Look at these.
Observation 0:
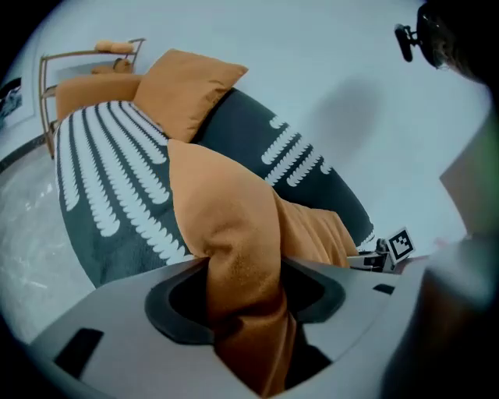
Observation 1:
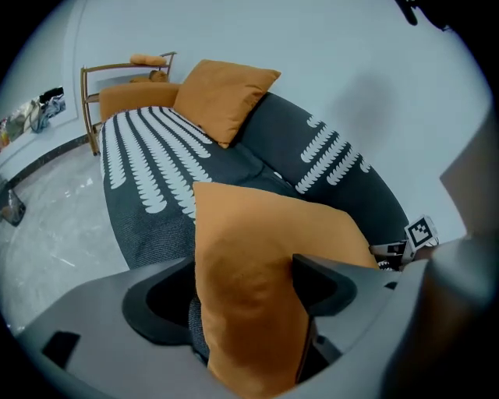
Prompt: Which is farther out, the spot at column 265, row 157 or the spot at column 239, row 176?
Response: the spot at column 265, row 157

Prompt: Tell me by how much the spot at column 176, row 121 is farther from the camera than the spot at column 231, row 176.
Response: 103 millimeters

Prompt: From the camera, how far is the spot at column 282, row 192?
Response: 416 millimeters

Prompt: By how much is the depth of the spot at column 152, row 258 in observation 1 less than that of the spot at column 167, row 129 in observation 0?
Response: 220 millimeters

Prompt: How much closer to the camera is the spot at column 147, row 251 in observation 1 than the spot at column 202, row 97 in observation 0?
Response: 165 millimeters

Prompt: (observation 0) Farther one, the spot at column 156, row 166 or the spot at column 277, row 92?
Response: the spot at column 277, row 92

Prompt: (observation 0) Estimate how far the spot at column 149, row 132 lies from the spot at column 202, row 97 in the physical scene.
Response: 235 millimeters

